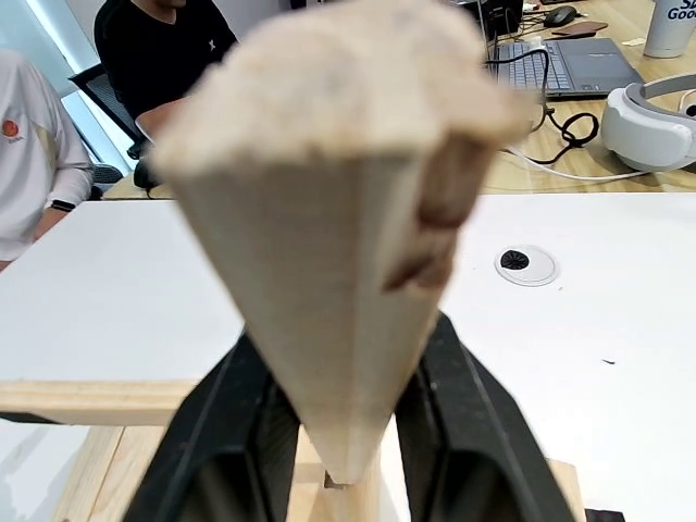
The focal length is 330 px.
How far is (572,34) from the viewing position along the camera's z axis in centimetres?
78.0

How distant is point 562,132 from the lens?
0.493 meters

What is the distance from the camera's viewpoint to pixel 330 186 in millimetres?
37

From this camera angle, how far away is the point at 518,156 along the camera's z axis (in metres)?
0.482

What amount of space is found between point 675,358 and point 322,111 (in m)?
0.340

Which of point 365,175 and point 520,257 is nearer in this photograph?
point 365,175

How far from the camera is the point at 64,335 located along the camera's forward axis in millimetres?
392

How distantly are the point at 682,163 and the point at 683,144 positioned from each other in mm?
27

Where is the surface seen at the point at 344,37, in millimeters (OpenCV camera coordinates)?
(0, -31, 42)

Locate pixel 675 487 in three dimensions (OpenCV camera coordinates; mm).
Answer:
(202, 128, 197)

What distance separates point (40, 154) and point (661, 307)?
1.181 meters

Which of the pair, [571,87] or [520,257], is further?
[571,87]

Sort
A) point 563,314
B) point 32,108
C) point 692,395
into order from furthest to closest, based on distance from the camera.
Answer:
point 32,108 → point 563,314 → point 692,395

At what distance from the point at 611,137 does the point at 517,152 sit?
11.1 centimetres

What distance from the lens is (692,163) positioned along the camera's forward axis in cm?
39.5

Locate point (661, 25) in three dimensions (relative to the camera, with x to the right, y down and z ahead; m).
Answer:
(0.598, -0.486, 0.604)

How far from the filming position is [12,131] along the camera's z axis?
0.739 meters

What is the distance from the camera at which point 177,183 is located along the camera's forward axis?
0.122ft

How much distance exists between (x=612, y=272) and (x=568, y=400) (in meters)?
0.146

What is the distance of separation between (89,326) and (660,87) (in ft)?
2.591

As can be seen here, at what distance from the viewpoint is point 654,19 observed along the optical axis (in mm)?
611

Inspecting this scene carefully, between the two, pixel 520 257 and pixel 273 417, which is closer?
pixel 273 417

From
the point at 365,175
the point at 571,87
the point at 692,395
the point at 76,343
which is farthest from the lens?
the point at 571,87
